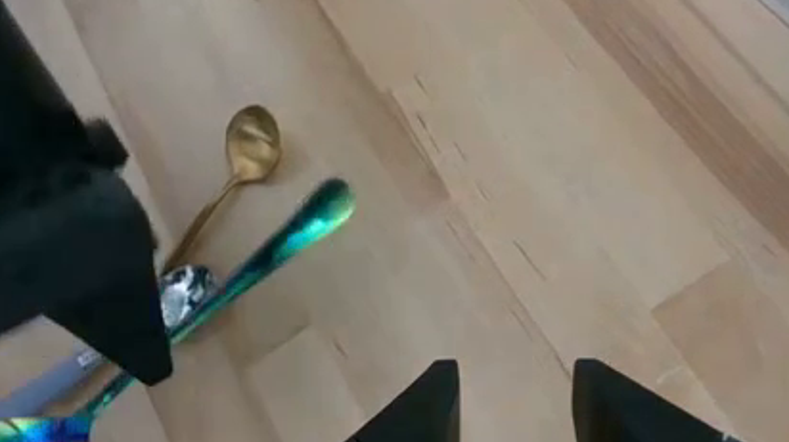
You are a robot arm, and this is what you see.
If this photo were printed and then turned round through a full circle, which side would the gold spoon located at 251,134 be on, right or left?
Left.
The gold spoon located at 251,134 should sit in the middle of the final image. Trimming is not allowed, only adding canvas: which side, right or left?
Left.
